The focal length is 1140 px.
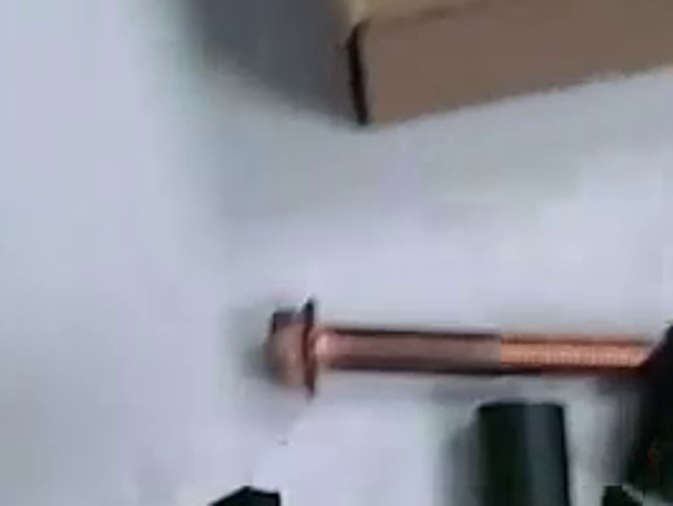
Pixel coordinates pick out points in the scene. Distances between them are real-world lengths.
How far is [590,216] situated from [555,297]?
1.9 cm

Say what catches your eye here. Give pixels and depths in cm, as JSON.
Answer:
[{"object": "bolt", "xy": [456, 352], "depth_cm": 22.3}]

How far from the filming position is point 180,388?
0.233 meters

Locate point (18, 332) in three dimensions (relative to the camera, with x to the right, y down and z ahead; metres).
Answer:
(-0.066, 0.017, 0.238)

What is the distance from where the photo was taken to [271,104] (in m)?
0.250

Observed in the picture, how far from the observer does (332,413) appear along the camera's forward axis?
23.0 cm

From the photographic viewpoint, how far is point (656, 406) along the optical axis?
217 millimetres

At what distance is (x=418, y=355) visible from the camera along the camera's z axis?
222 millimetres

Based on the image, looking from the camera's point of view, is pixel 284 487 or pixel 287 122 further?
pixel 287 122

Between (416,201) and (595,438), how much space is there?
62 mm

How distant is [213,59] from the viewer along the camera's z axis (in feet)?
0.831

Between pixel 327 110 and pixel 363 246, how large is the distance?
31mm

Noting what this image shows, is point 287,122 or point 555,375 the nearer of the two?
point 555,375

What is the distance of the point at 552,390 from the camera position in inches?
9.04

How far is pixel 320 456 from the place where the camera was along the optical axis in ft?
0.749

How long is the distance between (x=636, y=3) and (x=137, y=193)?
0.107 m

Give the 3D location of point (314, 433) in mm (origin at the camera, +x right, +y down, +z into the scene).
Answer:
(-4, 37, 230)
